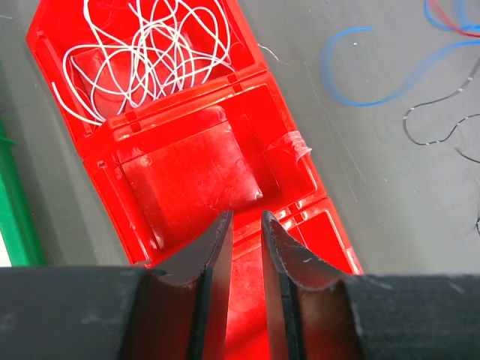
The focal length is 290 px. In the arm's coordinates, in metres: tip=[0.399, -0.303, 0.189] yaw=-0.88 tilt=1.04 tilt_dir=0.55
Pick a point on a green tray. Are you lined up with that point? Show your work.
Green tray: at (20, 249)
Spot straight below the gripper: (211, 222)
Gap right in the picture ≈ -0.149 m
Gap up in the picture ≈ -0.022 m
Picture right, in the arm's axes = (cos(yaw), sin(yaw)) = (cos(-0.88), sin(-0.88)) = (0.637, -0.771)
Picture up, in the arm's axes = (-sin(yaw), cos(yaw)) = (0.771, 0.637)
Move = gap right · picture right + gap up · picture up = -0.149 · (0.637, -0.771) + (-0.022) · (0.771, 0.637) = (-0.112, 0.101) m
Goal = tip + move = (0.399, -0.303) + (-0.112, 0.101) = (0.287, -0.202) m
Length of the move = √((-0.112)² + 0.101²) = 0.151 m
Lined up (within 0.02 m)? 0.151 ≥ 0.02, so no
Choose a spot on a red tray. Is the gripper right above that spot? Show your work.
Red tray: at (58, 28)
Spot straight below the gripper: (211, 222)
Gap right in the picture ≈ -0.145 m
Gap up in the picture ≈ 0.170 m
Picture right, in the arm's axes = (cos(yaw), sin(yaw)) = (cos(-0.88), sin(-0.88)) = (0.637, -0.771)
Picture up, in the arm's axes = (-sin(yaw), cos(yaw)) = (0.771, 0.637)
Move = gap right · picture right + gap up · picture up = -0.145 · (0.637, -0.771) + 0.170 · (0.771, 0.637) = (0.039, 0.220) m
Goal = tip + move = (0.399, -0.303) + (0.039, 0.220) = (0.438, -0.083) m
Length of the move = √(0.039² + 0.220²) = 0.223 m
Lined up (within 0.02 m)? 0.223 ≥ 0.02, so no
